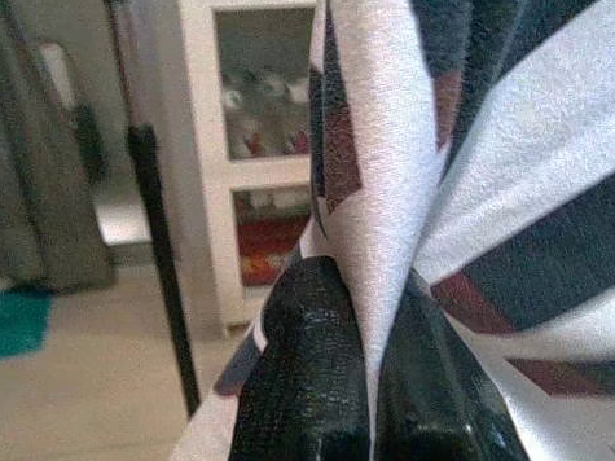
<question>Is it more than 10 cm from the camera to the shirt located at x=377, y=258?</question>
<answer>nope</answer>
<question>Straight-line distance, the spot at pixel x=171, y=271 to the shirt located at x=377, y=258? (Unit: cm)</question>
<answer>It's about 59.7 cm.</answer>
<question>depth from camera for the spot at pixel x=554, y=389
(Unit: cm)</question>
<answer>Somewhere near 10.1 cm.</answer>
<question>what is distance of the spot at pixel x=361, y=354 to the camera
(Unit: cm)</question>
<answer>6.6 cm or so.</answer>
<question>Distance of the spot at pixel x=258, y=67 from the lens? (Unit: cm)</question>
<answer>Maybe 107.8 cm.</answer>
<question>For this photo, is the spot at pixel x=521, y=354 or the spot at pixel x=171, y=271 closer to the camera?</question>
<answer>The nearer one is the spot at pixel x=521, y=354.</answer>
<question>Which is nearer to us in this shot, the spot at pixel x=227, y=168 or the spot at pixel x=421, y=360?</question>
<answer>Closer: the spot at pixel x=421, y=360</answer>
